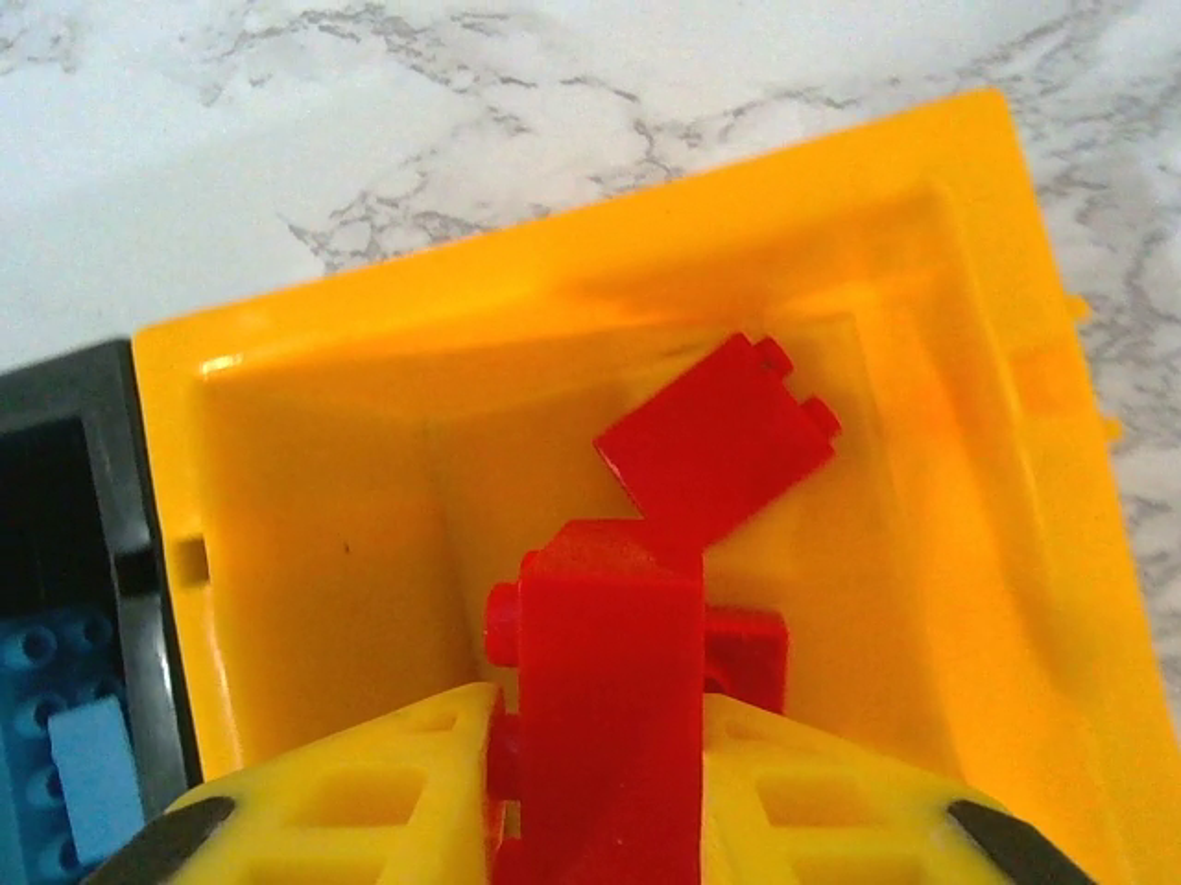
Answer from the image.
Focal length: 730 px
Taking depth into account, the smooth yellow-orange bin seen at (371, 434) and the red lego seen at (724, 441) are 7.0 centimeters apart.
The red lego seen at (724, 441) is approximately 3.7 centimeters in width.
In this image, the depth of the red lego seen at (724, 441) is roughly 14.6 centimeters.
